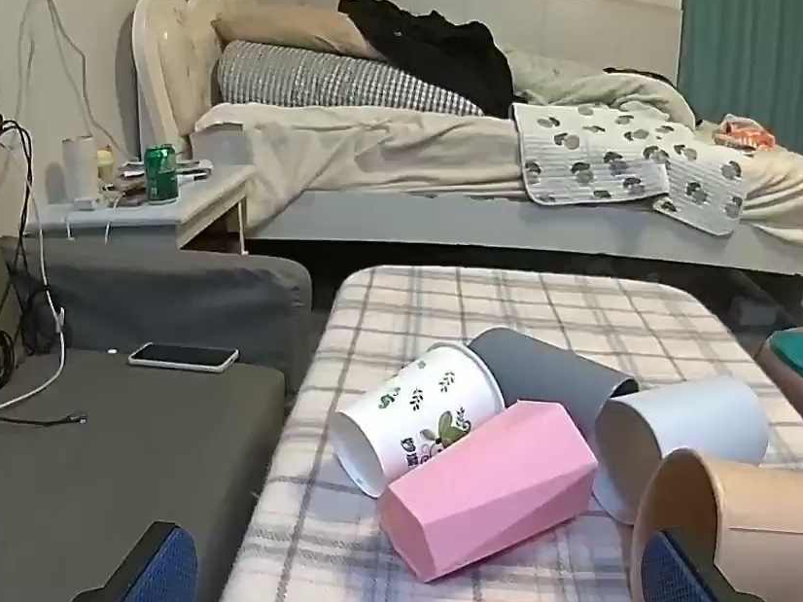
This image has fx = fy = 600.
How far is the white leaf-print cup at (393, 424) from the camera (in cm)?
33.9
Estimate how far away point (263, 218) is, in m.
1.540
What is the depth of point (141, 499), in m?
0.597
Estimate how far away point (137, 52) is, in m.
1.280
